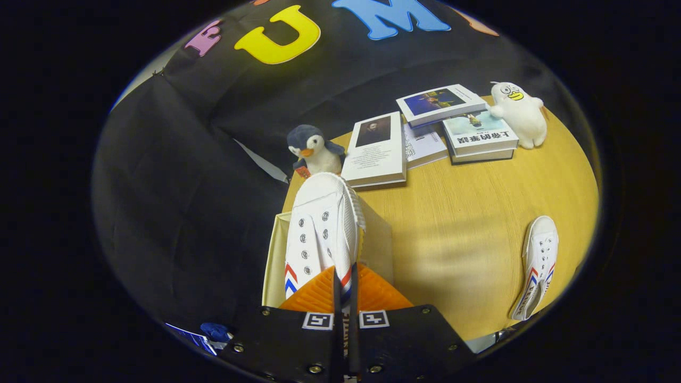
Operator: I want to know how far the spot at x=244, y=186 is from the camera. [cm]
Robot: 86.1
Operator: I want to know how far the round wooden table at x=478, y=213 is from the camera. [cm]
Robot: 28.0
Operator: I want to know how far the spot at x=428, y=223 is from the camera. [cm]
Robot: 33.4
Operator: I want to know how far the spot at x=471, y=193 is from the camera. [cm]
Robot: 30.7
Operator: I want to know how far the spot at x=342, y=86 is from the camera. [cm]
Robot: 55.4
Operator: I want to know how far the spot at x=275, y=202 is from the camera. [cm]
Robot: 102.8
